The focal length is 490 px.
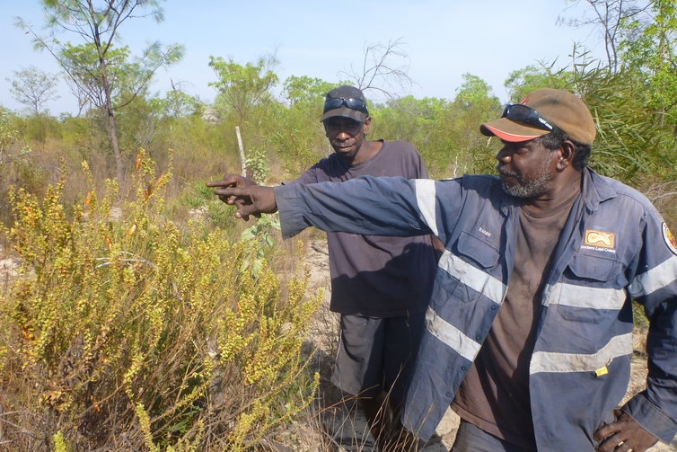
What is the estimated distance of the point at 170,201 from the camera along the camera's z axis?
298 inches

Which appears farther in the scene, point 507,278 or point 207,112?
point 207,112

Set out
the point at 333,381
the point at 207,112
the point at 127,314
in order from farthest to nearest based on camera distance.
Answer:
the point at 207,112 → the point at 333,381 → the point at 127,314

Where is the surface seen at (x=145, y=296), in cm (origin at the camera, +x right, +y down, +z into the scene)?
(-58, 21, 146)

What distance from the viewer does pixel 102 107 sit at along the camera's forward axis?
8.59 meters

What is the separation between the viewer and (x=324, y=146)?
490 inches

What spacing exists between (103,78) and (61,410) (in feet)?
24.5

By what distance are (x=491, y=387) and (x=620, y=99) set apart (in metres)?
3.35

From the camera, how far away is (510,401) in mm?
1829

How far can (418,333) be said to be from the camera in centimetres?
265

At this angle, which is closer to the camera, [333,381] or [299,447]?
[299,447]

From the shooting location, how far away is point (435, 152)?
13.3m

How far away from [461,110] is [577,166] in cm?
1856

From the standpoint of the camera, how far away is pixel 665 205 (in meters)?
6.14

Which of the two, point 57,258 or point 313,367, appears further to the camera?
point 313,367

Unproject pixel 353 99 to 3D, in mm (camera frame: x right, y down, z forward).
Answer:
(85, -726, 2797)

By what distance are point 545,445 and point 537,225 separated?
0.77 m

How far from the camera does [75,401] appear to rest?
1509 millimetres

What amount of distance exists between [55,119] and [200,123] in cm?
557

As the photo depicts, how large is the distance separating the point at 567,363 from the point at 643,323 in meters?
3.87

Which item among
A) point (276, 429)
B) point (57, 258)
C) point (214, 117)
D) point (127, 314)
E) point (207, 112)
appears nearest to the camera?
point (57, 258)

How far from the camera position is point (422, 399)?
6.23 feet

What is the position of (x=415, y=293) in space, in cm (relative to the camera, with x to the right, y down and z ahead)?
(41, 36, 262)
